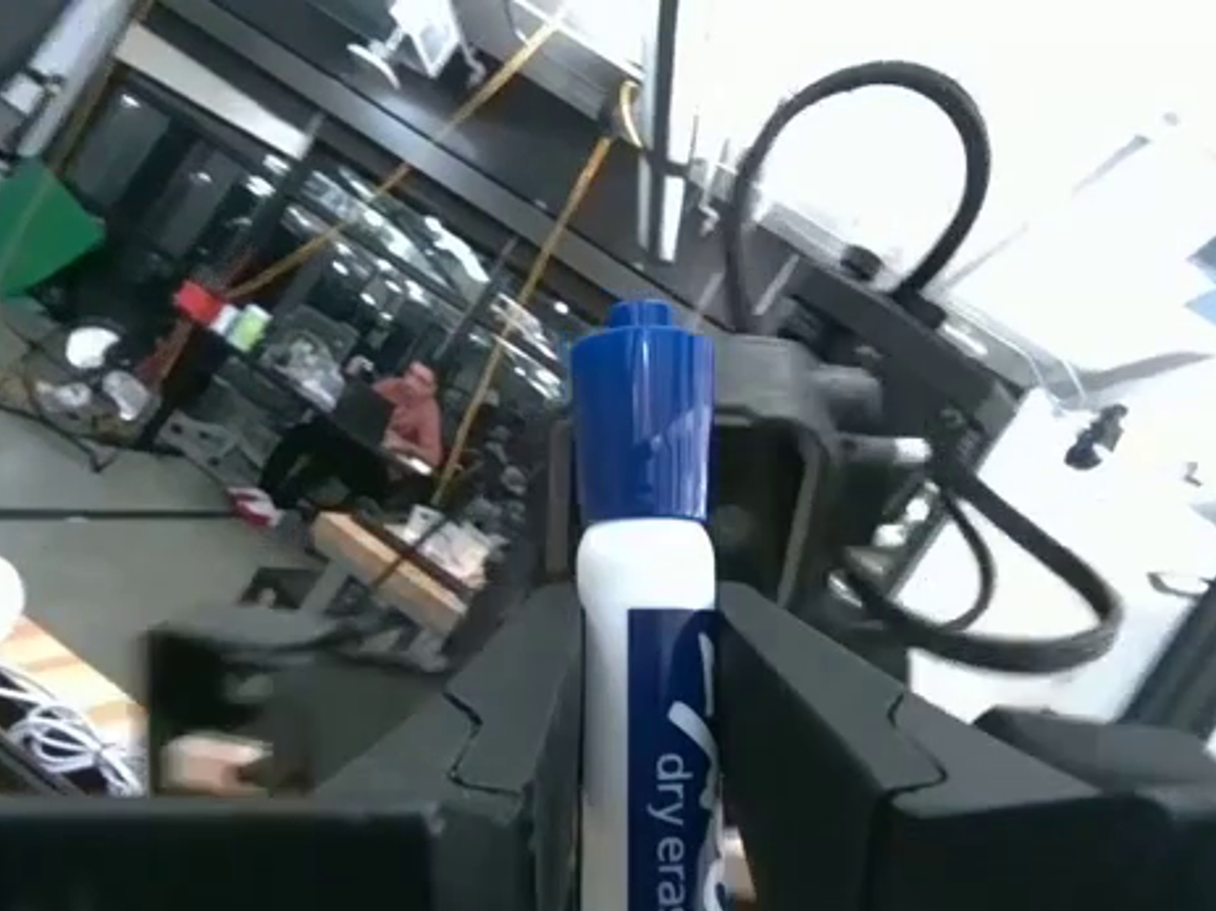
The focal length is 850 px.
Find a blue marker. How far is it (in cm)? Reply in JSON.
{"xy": [652, 904], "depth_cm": 8.9}
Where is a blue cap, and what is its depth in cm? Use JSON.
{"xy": [639, 363], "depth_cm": 9.9}
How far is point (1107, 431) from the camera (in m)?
3.956
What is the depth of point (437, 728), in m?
0.068
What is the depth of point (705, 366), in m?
0.103
